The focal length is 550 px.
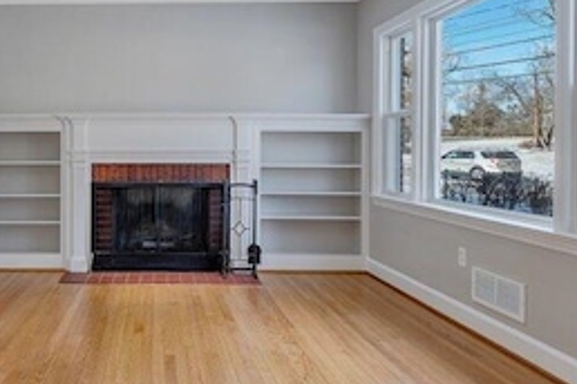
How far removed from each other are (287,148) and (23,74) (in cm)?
260

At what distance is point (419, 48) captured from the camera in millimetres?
4402

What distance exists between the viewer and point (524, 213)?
11.6 feet

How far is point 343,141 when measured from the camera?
5.49 metres

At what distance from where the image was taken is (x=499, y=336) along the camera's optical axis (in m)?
3.46

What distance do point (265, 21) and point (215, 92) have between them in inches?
32.1

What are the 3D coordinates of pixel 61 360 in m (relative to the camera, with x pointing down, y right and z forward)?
(0.87, -1.18, 2.73)

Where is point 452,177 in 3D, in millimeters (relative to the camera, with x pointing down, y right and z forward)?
(-123, 1050, 4238)

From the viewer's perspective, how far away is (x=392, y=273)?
486cm

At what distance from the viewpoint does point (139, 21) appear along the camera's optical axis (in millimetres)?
4944

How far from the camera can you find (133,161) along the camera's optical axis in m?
4.76

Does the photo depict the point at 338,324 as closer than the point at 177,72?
Yes

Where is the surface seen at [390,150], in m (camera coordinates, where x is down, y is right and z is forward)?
(-0.37, 0.78, 5.07)

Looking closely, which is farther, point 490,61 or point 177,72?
point 177,72

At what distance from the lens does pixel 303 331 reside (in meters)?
3.54

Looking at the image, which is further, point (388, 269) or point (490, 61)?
point (388, 269)

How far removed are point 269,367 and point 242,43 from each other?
3.25m

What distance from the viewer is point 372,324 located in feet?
12.4

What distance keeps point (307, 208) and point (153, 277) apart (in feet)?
5.24

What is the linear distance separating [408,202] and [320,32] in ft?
6.06

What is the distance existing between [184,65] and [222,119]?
681 millimetres
